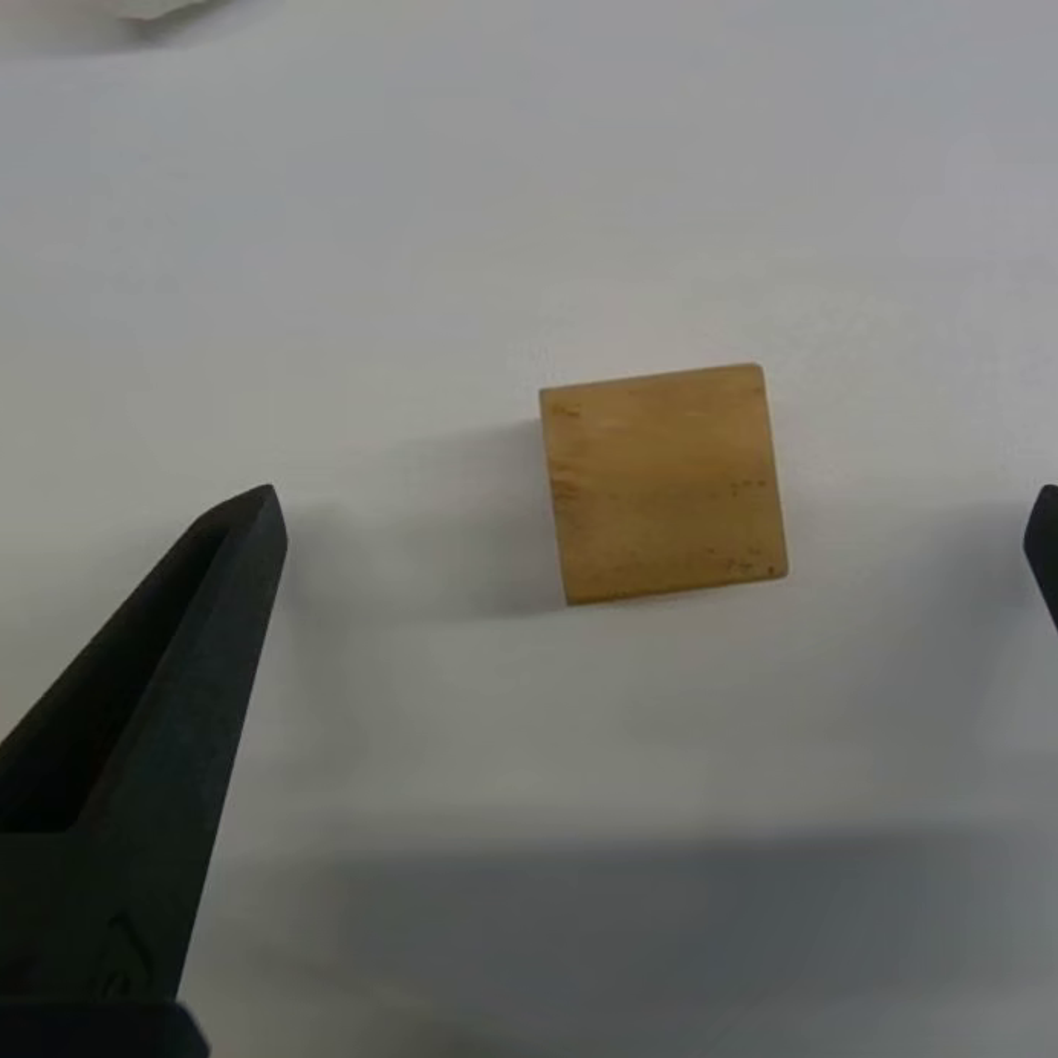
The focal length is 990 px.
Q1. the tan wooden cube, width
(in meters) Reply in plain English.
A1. The tan wooden cube is approximately 0.028 m in width.

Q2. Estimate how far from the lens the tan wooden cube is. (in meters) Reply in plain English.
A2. The camera is separated from the tan wooden cube by 0.124 m.

